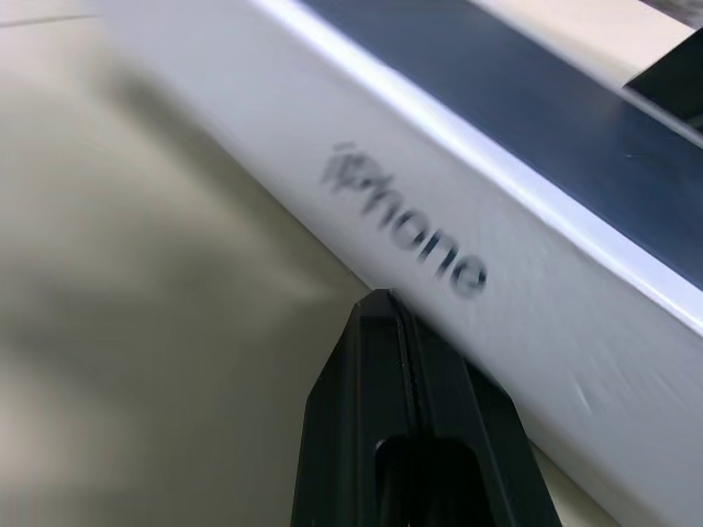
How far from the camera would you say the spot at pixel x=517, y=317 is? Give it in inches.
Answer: The range from the camera to the spot at pixel x=517, y=317 is 2.4 in.
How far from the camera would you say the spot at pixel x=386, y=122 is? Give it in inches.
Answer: The range from the camera to the spot at pixel x=386, y=122 is 2.5 in.
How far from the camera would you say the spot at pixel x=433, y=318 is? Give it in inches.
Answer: The range from the camera to the spot at pixel x=433, y=318 is 2.8 in.
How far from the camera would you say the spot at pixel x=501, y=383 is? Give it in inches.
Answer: The range from the camera to the spot at pixel x=501, y=383 is 2.6 in.
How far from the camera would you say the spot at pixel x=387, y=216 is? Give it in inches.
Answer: The range from the camera to the spot at pixel x=387, y=216 is 2.8 in.
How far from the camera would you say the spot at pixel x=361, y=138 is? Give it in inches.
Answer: The range from the camera to the spot at pixel x=361, y=138 is 2.6 in.
